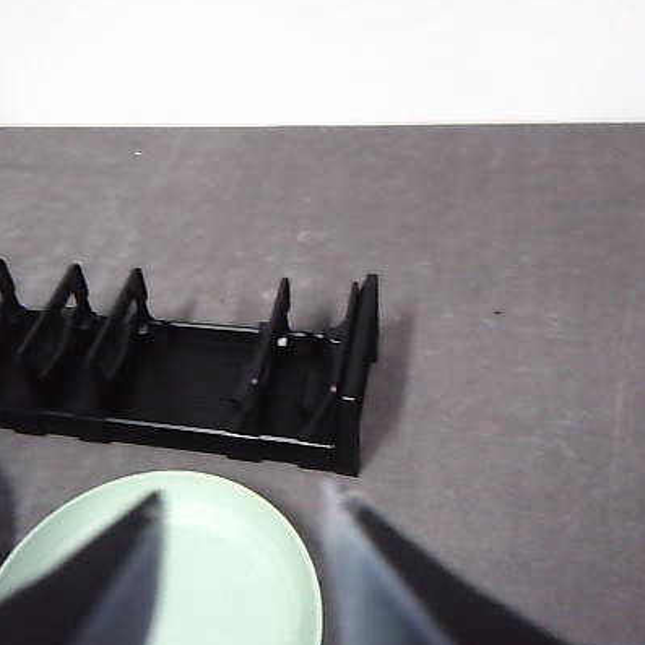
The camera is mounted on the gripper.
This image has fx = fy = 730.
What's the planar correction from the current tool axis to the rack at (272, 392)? 1.1cm to the right / 13.9cm down.
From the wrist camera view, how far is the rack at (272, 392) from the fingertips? Around 40.2cm.
